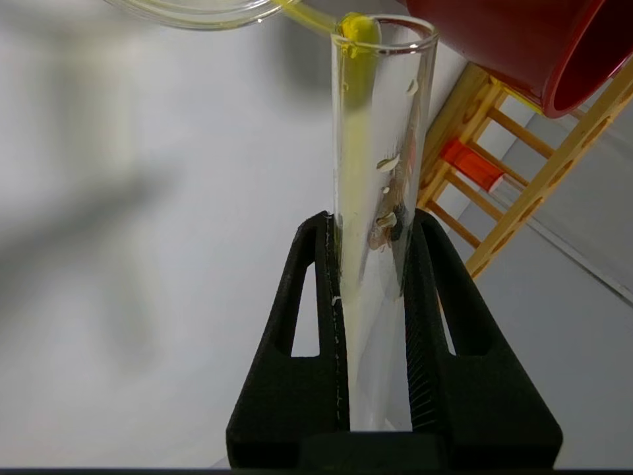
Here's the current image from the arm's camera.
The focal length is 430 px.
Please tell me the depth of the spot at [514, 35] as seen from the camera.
about 12.2 centimeters
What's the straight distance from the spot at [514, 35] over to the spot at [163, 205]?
about 14.4 centimeters
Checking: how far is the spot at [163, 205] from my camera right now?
about 18.4 centimeters
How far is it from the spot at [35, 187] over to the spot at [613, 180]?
about 47.0 centimeters
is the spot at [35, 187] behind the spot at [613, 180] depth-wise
nope
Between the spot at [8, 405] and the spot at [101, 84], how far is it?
about 16.4 centimeters
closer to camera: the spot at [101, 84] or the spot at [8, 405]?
the spot at [101, 84]
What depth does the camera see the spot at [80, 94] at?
about 12.9 centimeters
